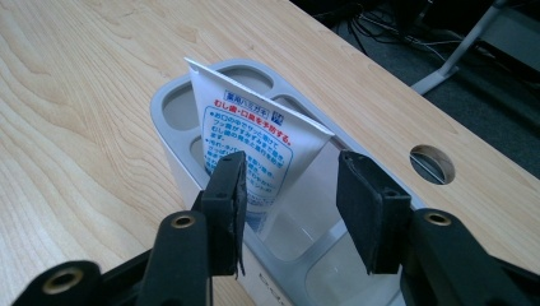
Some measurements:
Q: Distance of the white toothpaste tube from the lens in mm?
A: 109 mm.
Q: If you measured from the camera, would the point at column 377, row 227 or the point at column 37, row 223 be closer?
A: The point at column 377, row 227.
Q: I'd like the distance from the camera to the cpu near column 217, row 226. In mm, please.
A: Not in view.
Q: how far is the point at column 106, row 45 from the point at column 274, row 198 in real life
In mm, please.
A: 325 mm.
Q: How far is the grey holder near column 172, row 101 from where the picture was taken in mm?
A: 150 mm.
